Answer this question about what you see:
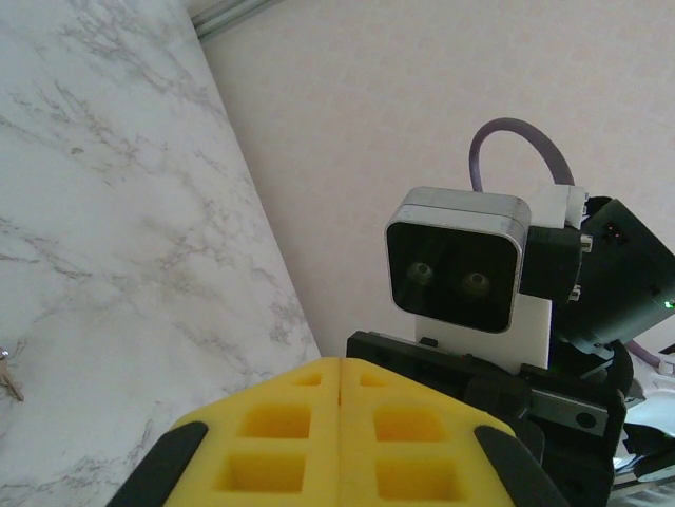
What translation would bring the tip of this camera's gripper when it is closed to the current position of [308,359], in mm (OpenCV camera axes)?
(-44, 139, 552)

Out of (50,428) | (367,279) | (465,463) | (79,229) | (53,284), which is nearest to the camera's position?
(465,463)

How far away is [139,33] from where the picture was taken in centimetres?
51.7

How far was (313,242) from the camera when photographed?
2.517 ft

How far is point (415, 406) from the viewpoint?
7.1cm

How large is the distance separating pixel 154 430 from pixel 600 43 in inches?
33.19

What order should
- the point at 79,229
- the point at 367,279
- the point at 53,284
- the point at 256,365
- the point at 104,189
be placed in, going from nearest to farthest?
the point at 53,284 < the point at 79,229 < the point at 104,189 < the point at 256,365 < the point at 367,279

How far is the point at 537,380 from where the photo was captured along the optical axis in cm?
15.1

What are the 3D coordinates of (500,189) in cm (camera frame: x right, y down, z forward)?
(28.6, -10.8, 71.8)

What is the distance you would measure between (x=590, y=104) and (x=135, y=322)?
758 mm

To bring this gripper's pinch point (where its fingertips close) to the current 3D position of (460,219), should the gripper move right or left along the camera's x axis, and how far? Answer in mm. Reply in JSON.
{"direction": "right", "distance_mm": 36}

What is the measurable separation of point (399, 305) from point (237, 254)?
423 millimetres

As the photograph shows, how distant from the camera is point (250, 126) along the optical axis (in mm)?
787

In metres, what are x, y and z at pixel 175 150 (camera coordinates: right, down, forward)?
(-0.191, -0.120, 0.489)

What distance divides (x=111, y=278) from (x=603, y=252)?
1.028ft

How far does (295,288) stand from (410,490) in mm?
716

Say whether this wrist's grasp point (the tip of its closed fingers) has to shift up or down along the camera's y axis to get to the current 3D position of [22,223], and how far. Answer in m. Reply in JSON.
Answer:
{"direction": "up", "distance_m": 0.047}

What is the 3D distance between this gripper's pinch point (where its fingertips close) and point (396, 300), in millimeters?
60

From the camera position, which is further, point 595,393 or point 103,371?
point 103,371

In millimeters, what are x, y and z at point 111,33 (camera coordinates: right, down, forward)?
(-247, -239, 448)

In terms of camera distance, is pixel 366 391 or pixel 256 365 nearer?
pixel 366 391

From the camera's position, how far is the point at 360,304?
75.5cm

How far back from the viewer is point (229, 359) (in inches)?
16.52

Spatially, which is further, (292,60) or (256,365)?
(292,60)

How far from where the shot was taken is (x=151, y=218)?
15.16 inches

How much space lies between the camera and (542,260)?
124mm

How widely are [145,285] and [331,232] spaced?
17.88 inches
